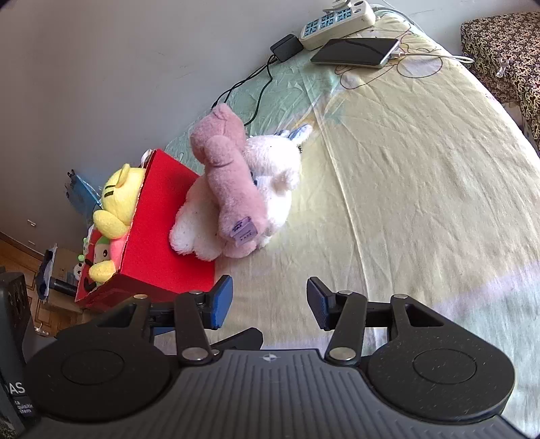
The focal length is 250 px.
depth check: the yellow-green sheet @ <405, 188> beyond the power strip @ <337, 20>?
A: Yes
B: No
B: No
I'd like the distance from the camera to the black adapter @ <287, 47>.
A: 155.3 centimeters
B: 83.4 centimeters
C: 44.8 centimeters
C: 44.8 centimeters
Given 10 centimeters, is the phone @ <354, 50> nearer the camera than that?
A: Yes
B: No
B: No
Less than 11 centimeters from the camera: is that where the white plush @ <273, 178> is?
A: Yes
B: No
B: No
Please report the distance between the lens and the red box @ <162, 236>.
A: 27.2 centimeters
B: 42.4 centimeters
A: 27.2 centimeters
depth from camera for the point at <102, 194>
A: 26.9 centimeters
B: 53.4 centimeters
A: 26.9 centimeters
